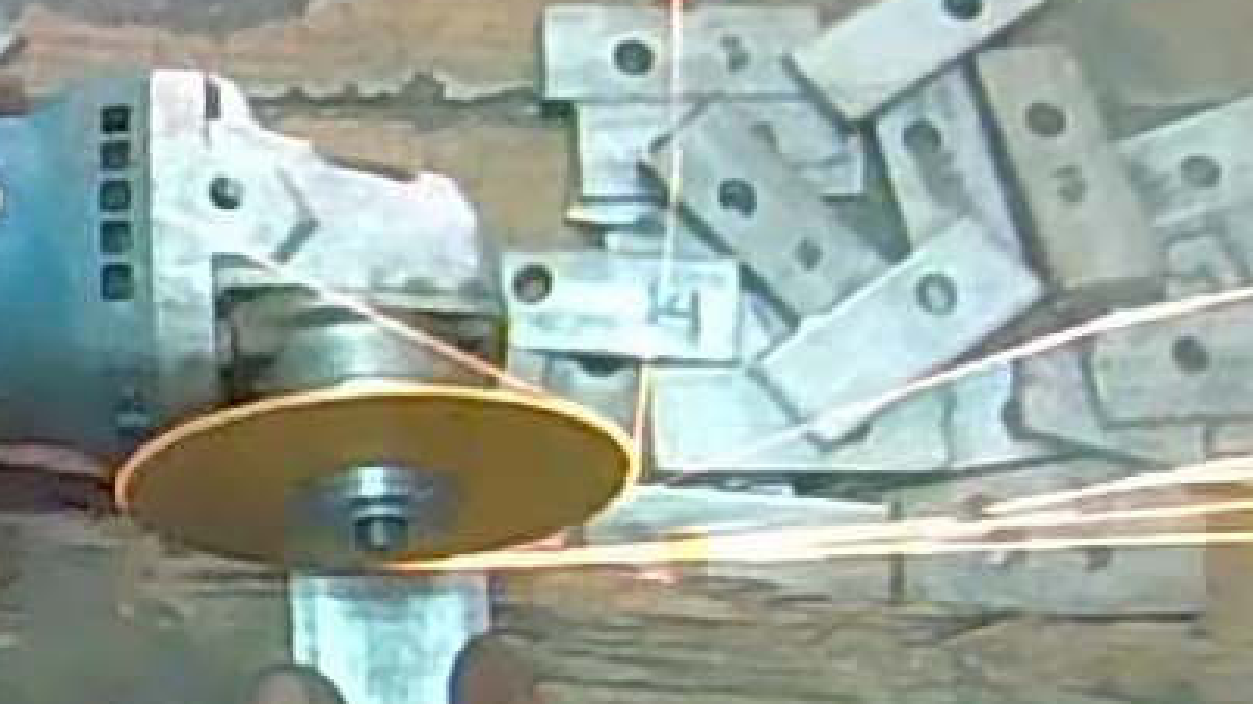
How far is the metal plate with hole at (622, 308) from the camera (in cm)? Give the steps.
Edges: (506, 300), (742, 314)
Physical size ≈ 5.3 cm
Size in the image = √((742 - 506)² + (314 - 300)²) = 236 px
Focal length ≈ 2130 px
Depth = focal length × physical size / size in the image = 2130 × 5.3 / 236 = 47.8 cm
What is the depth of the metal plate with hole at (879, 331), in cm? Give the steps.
Edges: (783, 405), (1014, 254)
Physical size ≈ 6.2 cm
Size in the image = √((1014 - 783)² + (405 - 254)²) = 276 px
Depth = focal length × physical size / size in the image = 2130 × 6.2 / 276 = 47.8 cm
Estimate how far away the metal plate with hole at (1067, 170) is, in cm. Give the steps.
Edges: (1020, 45), (1114, 292)
Physical size ≈ 6.1 cm
Size in the image = √((1114 - 1020)² + (292 - 45)²) = 264 px
Depth = focal length × physical size / size in the image = 2130 × 6.1 / 264 = 49.2 cm
